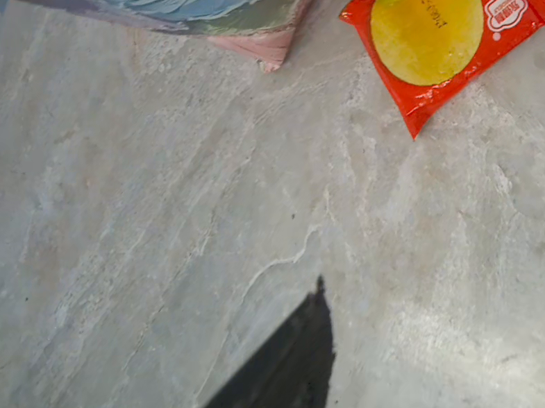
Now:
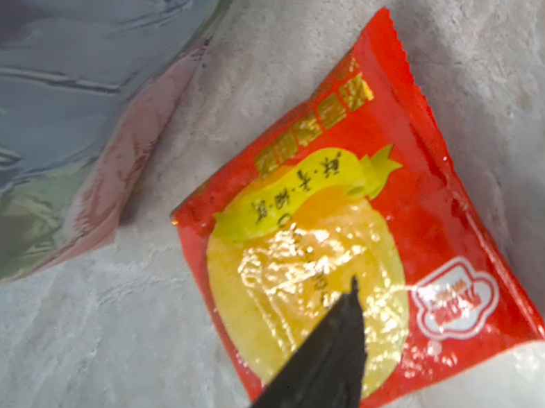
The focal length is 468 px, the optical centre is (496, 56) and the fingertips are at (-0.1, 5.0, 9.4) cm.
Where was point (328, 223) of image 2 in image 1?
out of view
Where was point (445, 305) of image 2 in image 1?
[501, 12]
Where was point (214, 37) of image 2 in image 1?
out of view
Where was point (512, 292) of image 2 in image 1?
[533, 2]
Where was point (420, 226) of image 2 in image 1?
out of view
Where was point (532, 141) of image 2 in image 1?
out of view
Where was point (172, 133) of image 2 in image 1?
out of view
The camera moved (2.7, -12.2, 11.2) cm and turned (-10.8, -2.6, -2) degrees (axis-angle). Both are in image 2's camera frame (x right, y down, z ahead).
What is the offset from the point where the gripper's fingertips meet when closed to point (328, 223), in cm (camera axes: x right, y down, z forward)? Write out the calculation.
Match in image 1: out of view, so can't triangulate
Estimated depth ≈ 12.2 cm
Right of the camera ≈ -4.4 cm
Down from the camera ≈ 4.1 cm
From the fingertips = (right, down, depth) - fingertips = (-4.4, 4.1, 12.2) - (-0.1, 5.0, 9.4) = (-4.3, -0.9, 2.8) cm
Between the fingers? no
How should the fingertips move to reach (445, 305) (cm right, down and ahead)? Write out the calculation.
Match in image 1: (501, 12)
Lens distortion: small
Corrected for the turn = (501, 12) rotated by (10.8, 2.6, 2) degrees = (526, -79)
Shift in y = -79 - 305 = -384 px
Pixels from centre = -79 - 56 = -135 px
Depth = (focal length · move down - pixels from centre · move ahead) / shift = (468 · (-12.2) - (-135) · 11.2) / (-384) = (-5709.6 - (-1512)) / (-384) = -4197.6 / (-384) = 10.9 cm
Right of the camera ≈ -1.2 cm
Down from the camera ≈ 5.4 cm
From the fingertips = (right, down, depth) - fingertips = (-1.2, 5.4, 10.9) - (-0.1, 5.0, 9.4) = (-1.1, 0.4, 1.5) cm
Between the fingers? maybe
